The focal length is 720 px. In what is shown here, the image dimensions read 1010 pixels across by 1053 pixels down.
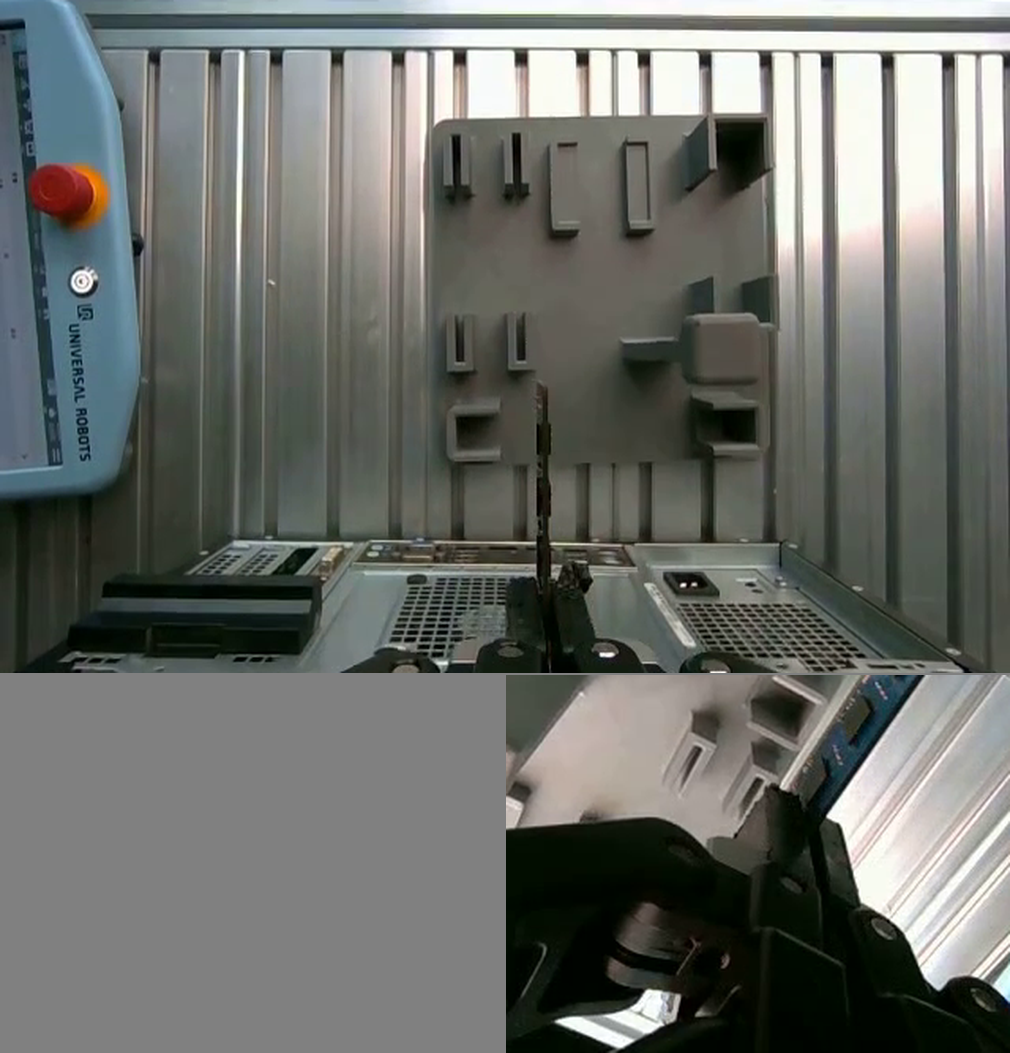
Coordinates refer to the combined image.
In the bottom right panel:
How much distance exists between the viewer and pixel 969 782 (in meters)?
0.41

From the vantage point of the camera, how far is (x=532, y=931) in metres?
0.09

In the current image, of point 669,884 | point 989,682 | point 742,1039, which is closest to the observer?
point 742,1039

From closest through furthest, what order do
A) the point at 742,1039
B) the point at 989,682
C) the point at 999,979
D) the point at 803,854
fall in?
the point at 742,1039 → the point at 803,854 → the point at 989,682 → the point at 999,979

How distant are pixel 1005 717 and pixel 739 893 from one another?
31.1 cm

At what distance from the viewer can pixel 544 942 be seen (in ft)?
0.32

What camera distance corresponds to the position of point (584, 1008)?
0.350ft

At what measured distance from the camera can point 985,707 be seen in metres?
0.39

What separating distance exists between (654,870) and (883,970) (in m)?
0.04

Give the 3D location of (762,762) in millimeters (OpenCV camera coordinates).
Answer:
(2, -53, 377)

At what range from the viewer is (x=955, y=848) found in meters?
0.43

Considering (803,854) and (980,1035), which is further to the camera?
(803,854)

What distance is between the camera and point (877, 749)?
396mm

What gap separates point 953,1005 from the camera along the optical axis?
4.76 inches

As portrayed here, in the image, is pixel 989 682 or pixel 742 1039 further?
pixel 989 682

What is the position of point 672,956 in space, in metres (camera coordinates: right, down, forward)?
(-0.014, 0.015, 0.113)

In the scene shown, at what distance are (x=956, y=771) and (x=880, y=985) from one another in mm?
313

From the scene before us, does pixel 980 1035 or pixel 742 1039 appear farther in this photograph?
pixel 980 1035

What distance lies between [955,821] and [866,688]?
0.27m

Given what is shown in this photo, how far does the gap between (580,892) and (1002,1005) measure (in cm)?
7.5

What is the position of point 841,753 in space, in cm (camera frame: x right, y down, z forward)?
(1.9, -2.5, 16.4)

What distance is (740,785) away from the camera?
0.38 m

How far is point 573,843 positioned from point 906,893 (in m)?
0.36
